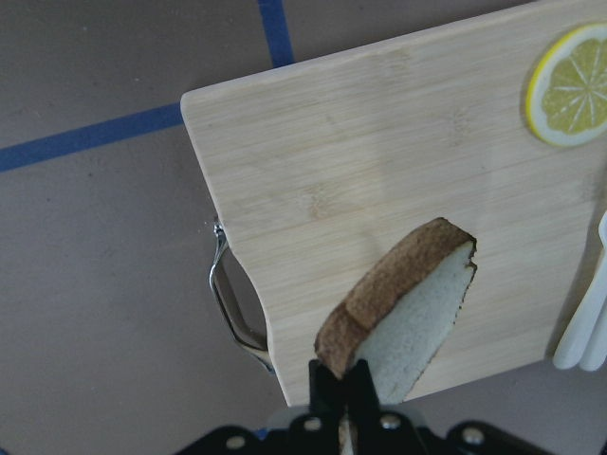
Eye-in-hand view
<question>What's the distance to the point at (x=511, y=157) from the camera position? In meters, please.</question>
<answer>0.227 meters</answer>
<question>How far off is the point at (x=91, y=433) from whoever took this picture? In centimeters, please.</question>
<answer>29.3 centimeters</answer>
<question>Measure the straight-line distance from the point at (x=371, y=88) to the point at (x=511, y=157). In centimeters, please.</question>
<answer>8.7 centimeters</answer>
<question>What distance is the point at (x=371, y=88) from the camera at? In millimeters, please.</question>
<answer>196 millimeters</answer>
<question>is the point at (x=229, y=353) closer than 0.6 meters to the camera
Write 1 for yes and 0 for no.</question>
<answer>1</answer>
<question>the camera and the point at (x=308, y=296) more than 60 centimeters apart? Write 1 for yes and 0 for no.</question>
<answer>0</answer>
